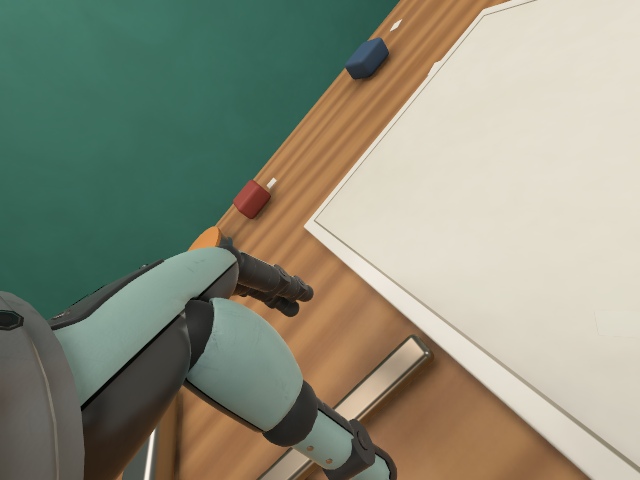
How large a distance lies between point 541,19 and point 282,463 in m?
0.410

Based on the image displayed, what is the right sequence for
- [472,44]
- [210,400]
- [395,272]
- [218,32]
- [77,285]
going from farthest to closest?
[77,285] → [218,32] → [472,44] → [395,272] → [210,400]

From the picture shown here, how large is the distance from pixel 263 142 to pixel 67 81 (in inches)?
43.66

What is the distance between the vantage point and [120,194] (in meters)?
1.799

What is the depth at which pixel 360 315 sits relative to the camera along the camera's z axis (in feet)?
0.683

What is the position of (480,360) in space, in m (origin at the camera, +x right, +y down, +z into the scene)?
(0.082, 0.061, 0.141)

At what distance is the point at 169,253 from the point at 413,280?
222.8 centimetres

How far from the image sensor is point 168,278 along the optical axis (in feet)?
0.246

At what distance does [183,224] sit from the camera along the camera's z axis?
204.1 centimetres

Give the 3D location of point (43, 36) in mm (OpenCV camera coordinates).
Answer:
(-1395, -1027, 1400)

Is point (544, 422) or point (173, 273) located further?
point (544, 422)

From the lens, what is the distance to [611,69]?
18.1 centimetres

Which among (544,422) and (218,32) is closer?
(544,422)

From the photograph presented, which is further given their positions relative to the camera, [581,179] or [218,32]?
[218,32]

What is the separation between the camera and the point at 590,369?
0.385ft

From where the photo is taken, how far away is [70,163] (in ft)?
5.353

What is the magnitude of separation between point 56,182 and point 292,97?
1.578 m

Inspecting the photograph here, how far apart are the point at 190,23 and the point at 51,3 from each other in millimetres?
631

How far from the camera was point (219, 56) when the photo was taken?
1751 millimetres

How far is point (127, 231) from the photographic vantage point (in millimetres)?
1897

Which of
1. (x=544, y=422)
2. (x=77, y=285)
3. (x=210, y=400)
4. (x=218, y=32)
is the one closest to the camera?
(x=210, y=400)

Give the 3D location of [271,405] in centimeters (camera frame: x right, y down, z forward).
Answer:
(-1.3, 4.4, 7.5)

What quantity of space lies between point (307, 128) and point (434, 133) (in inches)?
10.92
